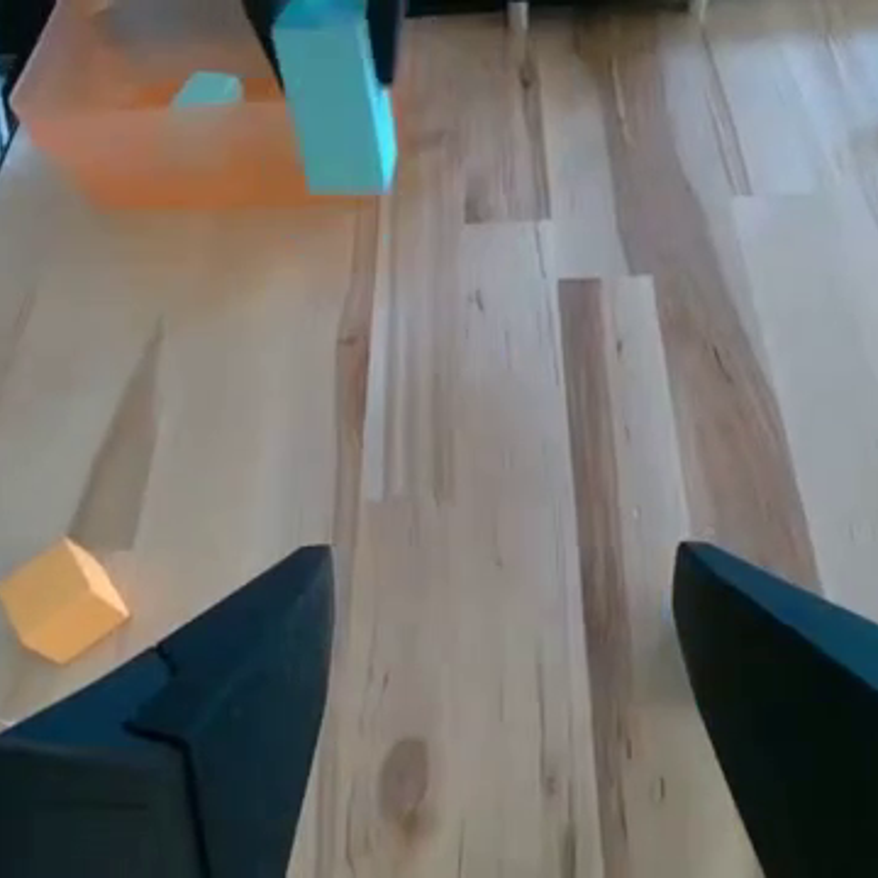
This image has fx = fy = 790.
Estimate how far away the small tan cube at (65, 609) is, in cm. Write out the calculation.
True size: about 3.9 cm
Edge pixels: (32, 562), (91, 646)
Size in the image = sqrt((91 - 32)^2 + (646 - 562)^2) = 103 px
Distance = focal length * true size / size in the image = 790 * 3.9 / 103 = 29.9 cm
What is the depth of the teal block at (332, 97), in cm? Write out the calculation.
True size: about 3.4 cm
Edge pixels: (290, 108), (380, 85)
Size in the image = sqrt((380 - 290)^2 + (108 - 85)^2) = 93 px
Distance = focal length * true size / size in the image = 790 * 3.4 / 93 = 28.9 cm
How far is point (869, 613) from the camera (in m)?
0.285
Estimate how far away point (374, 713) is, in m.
0.283
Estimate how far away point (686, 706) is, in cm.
27.5
